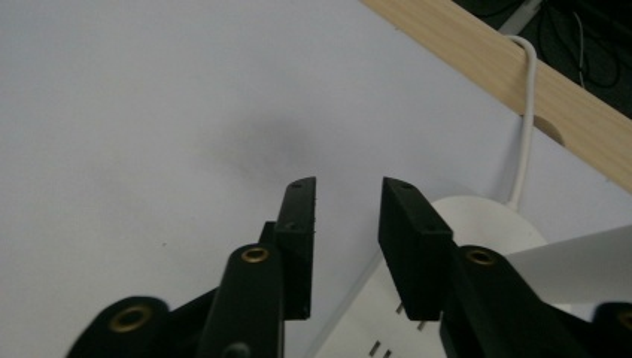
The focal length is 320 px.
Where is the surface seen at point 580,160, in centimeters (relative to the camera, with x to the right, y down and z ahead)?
(19.8, -1.5, 23.9)

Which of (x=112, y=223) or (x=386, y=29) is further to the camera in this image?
(x=386, y=29)

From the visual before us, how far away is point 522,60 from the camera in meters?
0.296

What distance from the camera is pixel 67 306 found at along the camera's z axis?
175mm

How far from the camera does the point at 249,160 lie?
217 millimetres

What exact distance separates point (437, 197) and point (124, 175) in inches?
8.07

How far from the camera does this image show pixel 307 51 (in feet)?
0.840

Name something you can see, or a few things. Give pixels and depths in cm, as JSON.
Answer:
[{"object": "white oval plastic power strip", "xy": [388, 328], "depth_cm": 15.7}]

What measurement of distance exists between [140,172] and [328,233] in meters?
0.126

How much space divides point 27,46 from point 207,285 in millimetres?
222

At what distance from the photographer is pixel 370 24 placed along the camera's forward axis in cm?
27.3

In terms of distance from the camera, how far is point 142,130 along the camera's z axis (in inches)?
8.58

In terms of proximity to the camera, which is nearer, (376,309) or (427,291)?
(427,291)

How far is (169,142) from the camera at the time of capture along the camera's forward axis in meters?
0.217

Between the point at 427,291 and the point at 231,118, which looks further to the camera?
the point at 231,118

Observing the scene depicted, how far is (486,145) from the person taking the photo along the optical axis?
236 mm

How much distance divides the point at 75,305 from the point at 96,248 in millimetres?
31

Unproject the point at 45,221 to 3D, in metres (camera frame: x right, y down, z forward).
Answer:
(-0.160, 0.025, 0.191)
